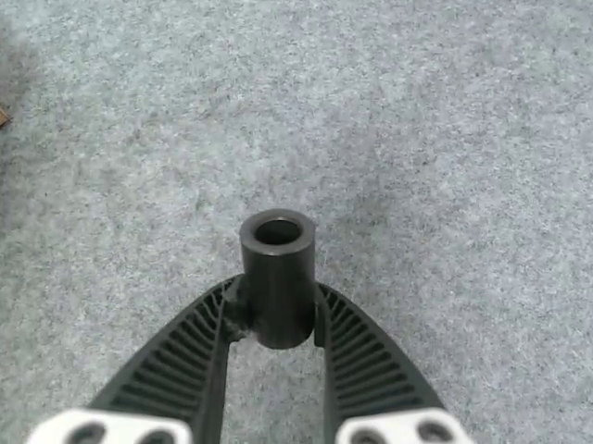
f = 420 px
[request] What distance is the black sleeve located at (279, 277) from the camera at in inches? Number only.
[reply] 4.4
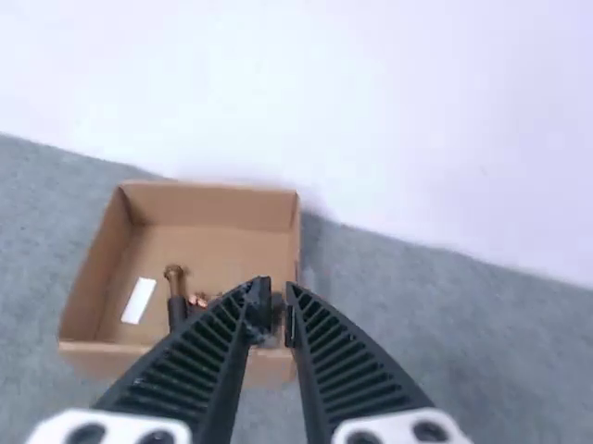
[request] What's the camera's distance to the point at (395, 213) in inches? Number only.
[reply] 19.0
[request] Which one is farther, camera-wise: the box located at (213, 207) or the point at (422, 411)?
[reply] box located at (213, 207)
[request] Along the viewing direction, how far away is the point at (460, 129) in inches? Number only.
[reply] 15.1
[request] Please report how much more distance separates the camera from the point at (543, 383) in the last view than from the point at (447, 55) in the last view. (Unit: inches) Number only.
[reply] 2.8
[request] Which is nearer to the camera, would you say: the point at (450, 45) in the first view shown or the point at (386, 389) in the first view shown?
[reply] point at (386, 389) in the first view shown
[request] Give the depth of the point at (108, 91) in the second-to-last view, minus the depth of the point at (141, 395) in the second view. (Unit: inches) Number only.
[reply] 8.5
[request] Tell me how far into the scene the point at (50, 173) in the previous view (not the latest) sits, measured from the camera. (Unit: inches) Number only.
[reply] 10.8
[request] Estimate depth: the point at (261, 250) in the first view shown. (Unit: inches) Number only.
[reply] 4.3
